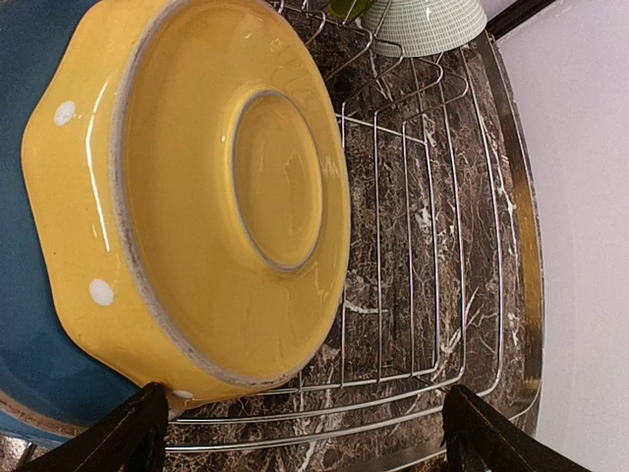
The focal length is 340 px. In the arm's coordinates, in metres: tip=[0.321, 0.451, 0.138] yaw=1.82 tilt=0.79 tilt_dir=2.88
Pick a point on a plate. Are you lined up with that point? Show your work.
Plate: at (193, 223)
Where the gripper would land, going straight down: (271, 387)
Gap right in the picture ≈ -0.035 m
Gap up in the picture ≈ 0.054 m
Picture right, in the arm's axes = (cos(yaw), sin(yaw)) = (cos(1.82), sin(1.82)) = (-0.247, 0.969)
Picture up, in the arm's axes = (-sin(yaw), cos(yaw)) = (-0.969, -0.247)
Move = gap right × picture right + gap up × picture up = -0.035 × (-0.247, 0.969) + 0.054 × (-0.969, -0.247) = (-0.044, -0.047) m
New position = tip + move = (0.321, 0.451) + (-0.044, -0.047) = (0.277, 0.404) m
Distance to move = √((-0.044)² + (-0.047)²) = 0.064 m
Lined up (within 0.02 m)? 0.064 ≥ 0.02, so no
